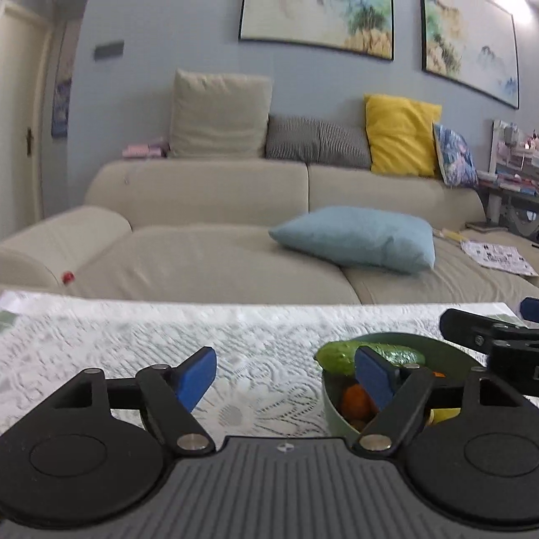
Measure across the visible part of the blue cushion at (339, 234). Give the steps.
Actual size ≈ 43.9 cm
Edge pixels: (274, 227), (433, 246)
Size in the image = √((433 - 274)² + (246 - 227)²) = 160 px
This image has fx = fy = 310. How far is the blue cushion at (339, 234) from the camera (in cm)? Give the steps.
Depth = focal length · actual size / size in the image = 310 · 43.9 / 160 = 85.1 cm
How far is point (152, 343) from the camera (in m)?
0.444
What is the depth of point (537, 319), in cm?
18.4
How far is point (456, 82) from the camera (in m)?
1.314
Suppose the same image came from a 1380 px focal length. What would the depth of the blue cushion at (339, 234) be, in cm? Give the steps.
Depth = focal length · actual size / size in the image = 1380 · 43.9 / 160 = 378.6 cm
